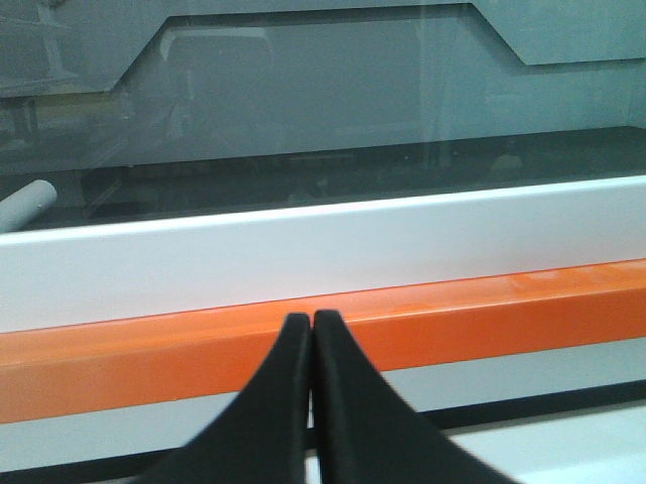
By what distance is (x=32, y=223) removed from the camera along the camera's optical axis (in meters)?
0.738

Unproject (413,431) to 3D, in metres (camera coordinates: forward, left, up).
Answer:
(0.069, -0.014, -0.029)

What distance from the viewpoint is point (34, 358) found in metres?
0.171

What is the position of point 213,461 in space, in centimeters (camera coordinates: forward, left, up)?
(6.2, 1.2, -3.0)

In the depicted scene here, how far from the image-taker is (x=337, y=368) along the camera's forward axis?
0.290 ft

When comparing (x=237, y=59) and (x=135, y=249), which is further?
(x=237, y=59)

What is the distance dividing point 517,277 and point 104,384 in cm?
16.4

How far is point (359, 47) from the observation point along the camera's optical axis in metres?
0.906

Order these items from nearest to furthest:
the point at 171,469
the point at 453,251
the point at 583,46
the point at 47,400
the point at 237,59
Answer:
the point at 171,469 → the point at 47,400 → the point at 453,251 → the point at 237,59 → the point at 583,46

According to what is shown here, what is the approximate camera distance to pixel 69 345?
0.578 ft

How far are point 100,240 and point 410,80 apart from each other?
31.17 inches

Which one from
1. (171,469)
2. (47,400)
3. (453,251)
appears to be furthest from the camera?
(453,251)

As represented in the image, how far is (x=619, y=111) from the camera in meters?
1.010

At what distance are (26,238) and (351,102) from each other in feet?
2.415

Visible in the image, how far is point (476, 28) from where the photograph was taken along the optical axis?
0.832 metres

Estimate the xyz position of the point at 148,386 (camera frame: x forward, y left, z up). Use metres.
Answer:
(0.175, 0.056, -0.058)

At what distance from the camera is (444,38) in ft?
2.942

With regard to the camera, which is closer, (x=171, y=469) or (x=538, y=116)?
(x=171, y=469)

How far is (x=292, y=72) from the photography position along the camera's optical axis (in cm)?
82.6

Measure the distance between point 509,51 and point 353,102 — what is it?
0.902 feet

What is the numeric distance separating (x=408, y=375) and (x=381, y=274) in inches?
1.63

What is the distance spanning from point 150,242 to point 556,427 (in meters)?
0.196
